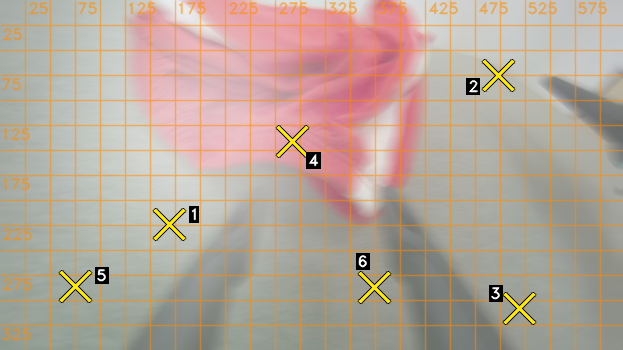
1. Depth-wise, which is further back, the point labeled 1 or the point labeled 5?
The point labeled 1.
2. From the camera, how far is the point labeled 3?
Approximately 171 mm.
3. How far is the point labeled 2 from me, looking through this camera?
Approximately 511 mm.
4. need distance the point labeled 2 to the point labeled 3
Approximately 476 mm.
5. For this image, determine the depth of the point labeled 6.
Approximately 152 mm.
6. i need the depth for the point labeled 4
Approximately 128 mm.
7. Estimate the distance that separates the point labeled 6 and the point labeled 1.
Approximately 109 mm.
